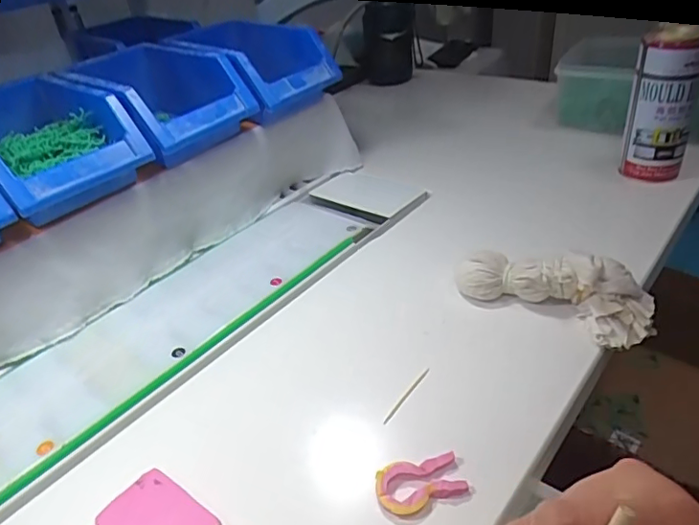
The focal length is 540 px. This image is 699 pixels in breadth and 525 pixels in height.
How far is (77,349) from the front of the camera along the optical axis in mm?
467

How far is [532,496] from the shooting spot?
37.4cm

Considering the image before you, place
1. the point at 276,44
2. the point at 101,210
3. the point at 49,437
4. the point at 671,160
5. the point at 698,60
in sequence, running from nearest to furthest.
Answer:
the point at 49,437
the point at 101,210
the point at 698,60
the point at 671,160
the point at 276,44

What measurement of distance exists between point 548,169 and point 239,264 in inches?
24.44

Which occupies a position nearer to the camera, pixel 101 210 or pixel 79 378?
pixel 79 378

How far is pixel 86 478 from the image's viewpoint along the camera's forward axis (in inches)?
14.37

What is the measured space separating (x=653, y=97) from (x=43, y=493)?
0.648 m

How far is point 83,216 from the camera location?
48.3 centimetres

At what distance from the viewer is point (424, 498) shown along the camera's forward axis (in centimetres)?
32.8

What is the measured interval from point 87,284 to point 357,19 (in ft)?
2.714

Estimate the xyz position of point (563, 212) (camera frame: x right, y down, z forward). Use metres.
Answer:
(0.402, -0.094, 1.023)

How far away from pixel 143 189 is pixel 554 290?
1.267ft

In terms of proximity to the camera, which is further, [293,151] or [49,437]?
[293,151]

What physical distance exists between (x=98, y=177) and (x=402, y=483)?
1.124 feet

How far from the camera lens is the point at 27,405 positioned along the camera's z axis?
0.421 metres

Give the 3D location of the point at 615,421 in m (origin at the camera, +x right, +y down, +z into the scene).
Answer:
(0.336, 0.201, 0.689)

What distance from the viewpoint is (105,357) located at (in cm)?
45.3

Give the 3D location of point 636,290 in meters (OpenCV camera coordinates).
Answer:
(0.223, 0.022, 0.424)

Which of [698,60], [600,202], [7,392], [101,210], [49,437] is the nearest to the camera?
[49,437]

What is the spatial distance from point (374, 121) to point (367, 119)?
0.095 ft

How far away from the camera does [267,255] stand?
0.566 m

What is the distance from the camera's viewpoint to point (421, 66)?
116.1 cm

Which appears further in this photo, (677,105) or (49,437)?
(677,105)
